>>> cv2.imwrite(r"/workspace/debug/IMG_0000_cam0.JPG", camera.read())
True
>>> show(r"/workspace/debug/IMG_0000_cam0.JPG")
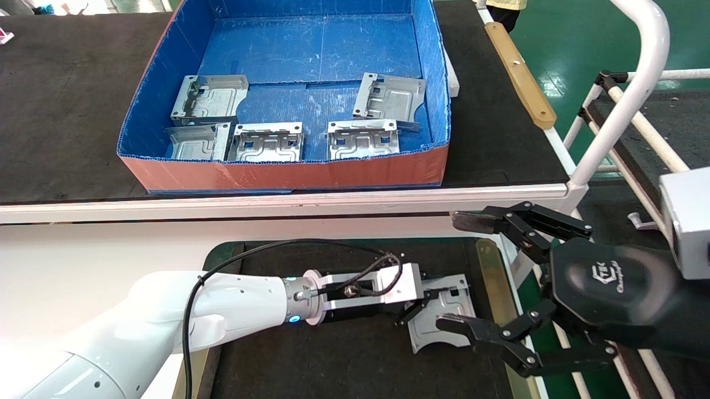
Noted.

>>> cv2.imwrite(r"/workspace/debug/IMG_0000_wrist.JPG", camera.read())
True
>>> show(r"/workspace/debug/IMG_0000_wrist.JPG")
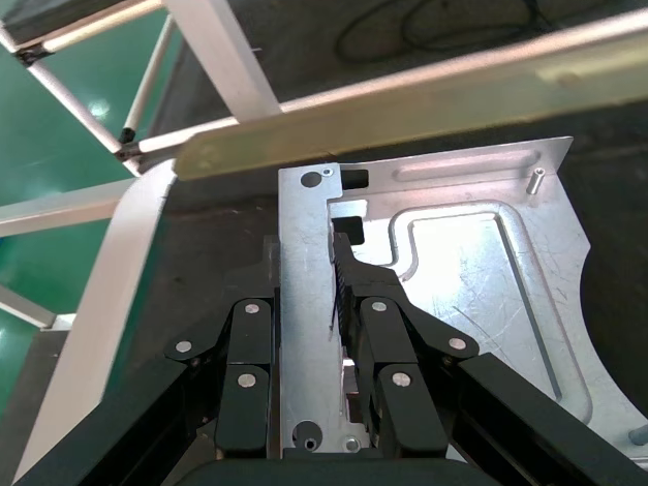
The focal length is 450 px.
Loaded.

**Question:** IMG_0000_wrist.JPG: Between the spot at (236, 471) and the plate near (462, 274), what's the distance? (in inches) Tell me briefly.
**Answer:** 5.4 inches or so.

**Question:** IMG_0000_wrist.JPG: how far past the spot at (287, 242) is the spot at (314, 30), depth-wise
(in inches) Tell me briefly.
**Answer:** Approximately 36.0 inches.

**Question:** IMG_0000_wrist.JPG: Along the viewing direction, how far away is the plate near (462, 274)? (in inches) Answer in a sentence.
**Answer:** The depth is 7.3 inches.

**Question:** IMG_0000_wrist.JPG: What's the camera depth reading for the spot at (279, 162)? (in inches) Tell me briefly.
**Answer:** 10.3 inches or so.

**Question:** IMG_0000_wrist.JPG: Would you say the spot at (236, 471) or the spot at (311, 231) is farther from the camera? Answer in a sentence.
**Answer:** The spot at (311, 231), it's more distant.

